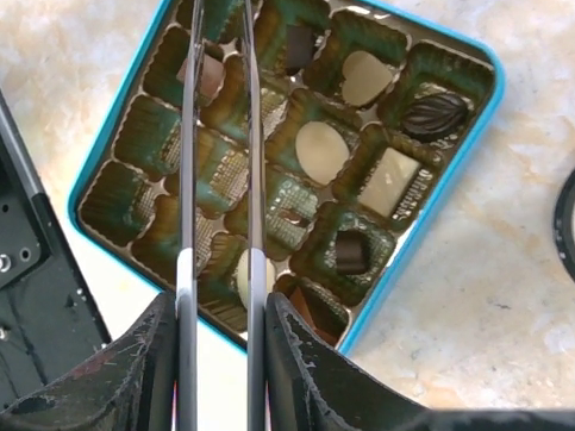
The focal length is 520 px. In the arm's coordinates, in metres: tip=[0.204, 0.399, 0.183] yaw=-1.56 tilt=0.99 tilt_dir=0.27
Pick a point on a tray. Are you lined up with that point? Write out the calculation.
Tray: pixel (124, 197)
Going straight down, the gripper lands at: (317, 290)
Offset right in the image ≈ -0.120 m
Offset up in the image ≈ 0.054 m
Image right, in the arm's axes = (cos(yaw), sin(yaw)) = (cos(-1.56), sin(-1.56)) = (0.011, -1.000)
Image up, in the arm's axes = (-sin(yaw), cos(yaw)) = (1.000, 0.011)
Move = offset right · image right + offset up · image up = -0.120 · (0.011, -1.000) + 0.054 · (1.000, 0.011) = (0.053, 0.121) m
Goal = tip + move = (0.204, 0.399) + (0.053, 0.121) = (0.257, 0.520) m
Length of the move = √(0.053² + 0.121²) = 0.132 m
Lined up (within 0.02 m)? 0.132 ≥ 0.02, so no
